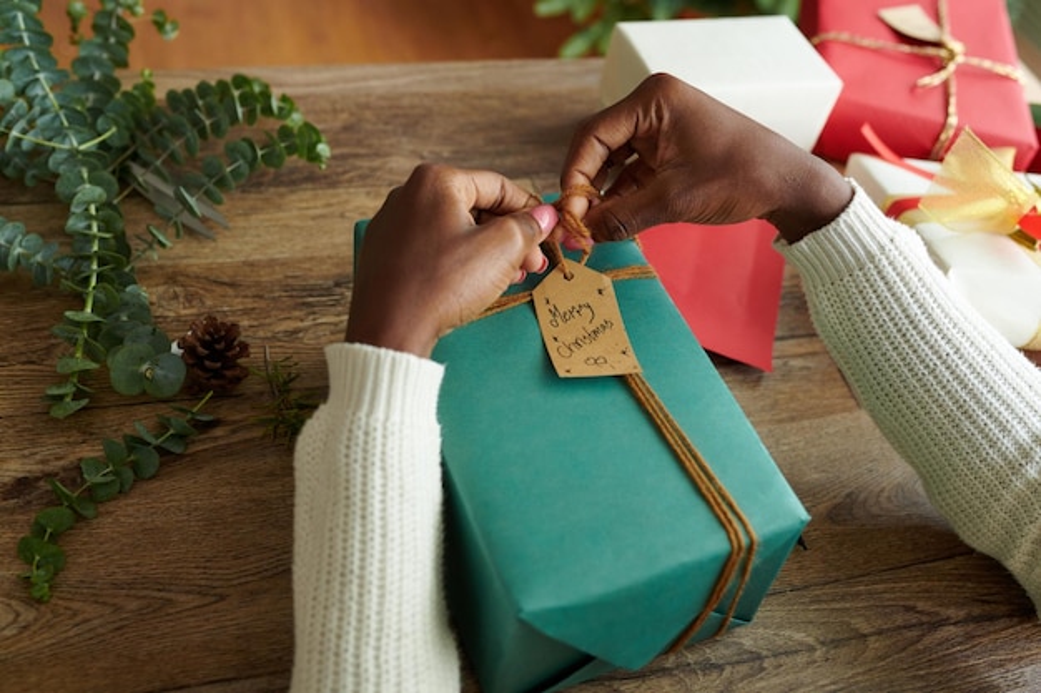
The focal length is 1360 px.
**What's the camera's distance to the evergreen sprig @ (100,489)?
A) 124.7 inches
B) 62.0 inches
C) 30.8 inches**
C

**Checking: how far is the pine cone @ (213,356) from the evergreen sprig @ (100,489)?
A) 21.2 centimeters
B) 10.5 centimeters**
B

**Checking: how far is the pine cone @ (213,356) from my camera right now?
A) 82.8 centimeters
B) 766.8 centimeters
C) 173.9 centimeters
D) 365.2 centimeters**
A

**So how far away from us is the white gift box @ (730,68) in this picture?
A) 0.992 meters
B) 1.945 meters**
A

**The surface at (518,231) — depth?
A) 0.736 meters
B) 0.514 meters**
A

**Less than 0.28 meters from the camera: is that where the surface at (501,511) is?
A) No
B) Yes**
A

